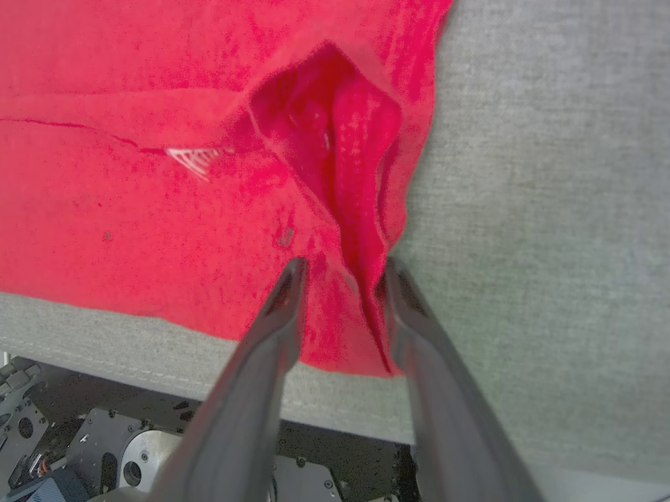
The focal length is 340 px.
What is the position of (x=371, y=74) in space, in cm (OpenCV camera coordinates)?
(1.1, -5.4, 10.3)

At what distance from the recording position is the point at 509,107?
3.97 inches

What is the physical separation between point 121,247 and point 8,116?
3.20 inches

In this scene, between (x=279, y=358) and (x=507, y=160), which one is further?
(x=507, y=160)

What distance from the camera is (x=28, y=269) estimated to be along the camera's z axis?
0.156m

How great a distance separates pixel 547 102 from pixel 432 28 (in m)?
0.041

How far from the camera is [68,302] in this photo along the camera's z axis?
0.152 meters

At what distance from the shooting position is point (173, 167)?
13.3 cm

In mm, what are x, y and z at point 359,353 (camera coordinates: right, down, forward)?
(9, 36, 120)

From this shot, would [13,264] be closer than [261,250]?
No

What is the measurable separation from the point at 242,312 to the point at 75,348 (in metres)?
0.090

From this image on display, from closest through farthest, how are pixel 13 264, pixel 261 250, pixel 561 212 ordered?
pixel 561 212 < pixel 261 250 < pixel 13 264

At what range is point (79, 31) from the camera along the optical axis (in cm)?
13.3

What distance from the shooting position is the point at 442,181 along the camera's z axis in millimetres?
107

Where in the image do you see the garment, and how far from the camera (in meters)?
[70,174], 0.145 meters

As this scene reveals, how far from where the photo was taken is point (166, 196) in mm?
135

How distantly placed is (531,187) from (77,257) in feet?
0.586

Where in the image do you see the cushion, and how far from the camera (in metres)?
[594, 210], 0.098 metres

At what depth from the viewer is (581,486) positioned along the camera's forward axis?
109mm
